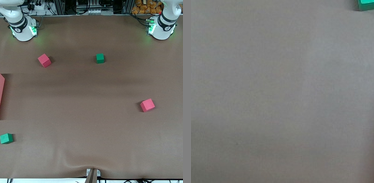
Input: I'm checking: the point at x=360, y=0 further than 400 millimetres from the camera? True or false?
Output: true
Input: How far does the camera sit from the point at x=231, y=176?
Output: 657 millimetres
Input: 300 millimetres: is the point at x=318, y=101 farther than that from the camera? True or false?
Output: true
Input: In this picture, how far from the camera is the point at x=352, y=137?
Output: 624 millimetres
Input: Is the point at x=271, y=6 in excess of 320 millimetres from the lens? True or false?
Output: true
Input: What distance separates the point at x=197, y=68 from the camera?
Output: 669 millimetres
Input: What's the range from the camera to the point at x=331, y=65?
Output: 632 millimetres
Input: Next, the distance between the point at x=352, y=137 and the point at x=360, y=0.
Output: 229 millimetres
